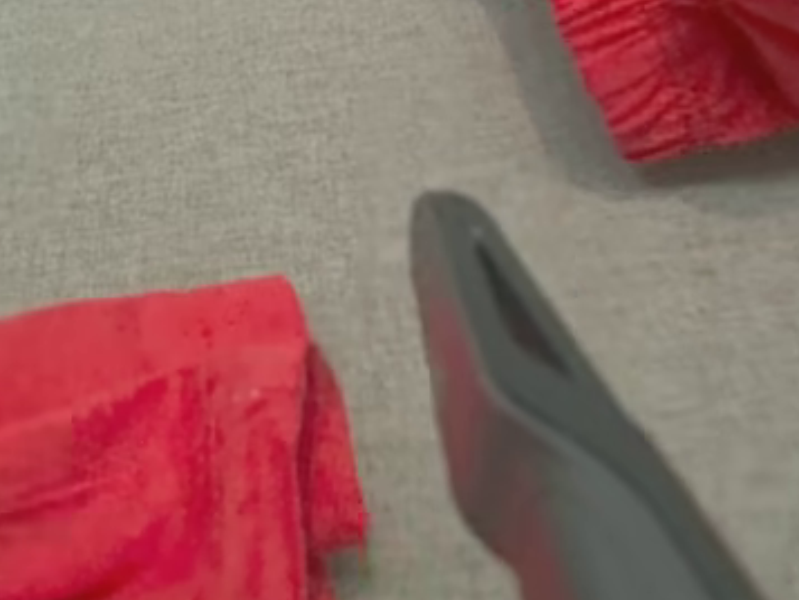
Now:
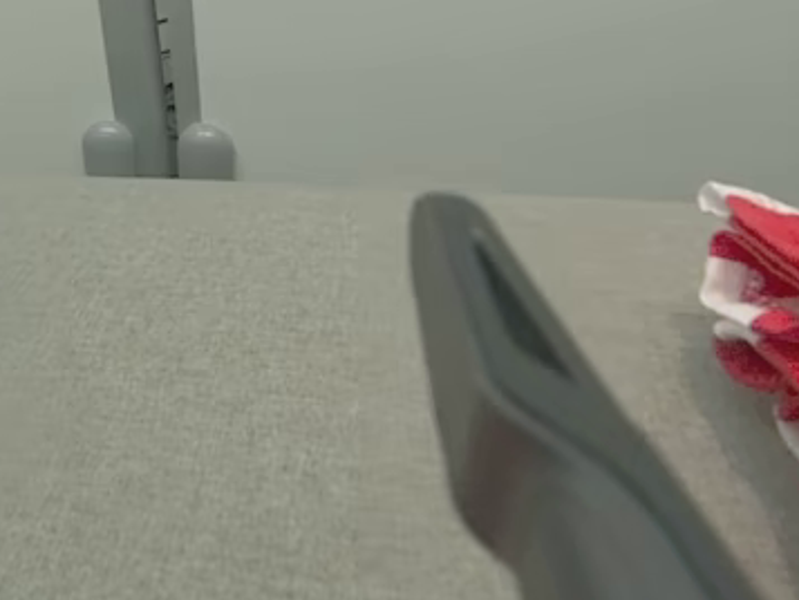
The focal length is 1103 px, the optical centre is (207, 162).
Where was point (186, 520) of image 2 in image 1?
out of view
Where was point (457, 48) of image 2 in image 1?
out of view
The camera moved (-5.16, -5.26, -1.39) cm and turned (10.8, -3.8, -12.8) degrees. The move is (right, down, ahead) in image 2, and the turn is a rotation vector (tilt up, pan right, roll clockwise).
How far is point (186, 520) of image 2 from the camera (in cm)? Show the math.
Match in image 1: out of view, so can't triangulate
Estimated depth ≈ 27.1 cm
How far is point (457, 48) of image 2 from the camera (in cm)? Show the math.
Match in image 1: out of view, so can't triangulate
Estimated depth ≈ 70.3 cm
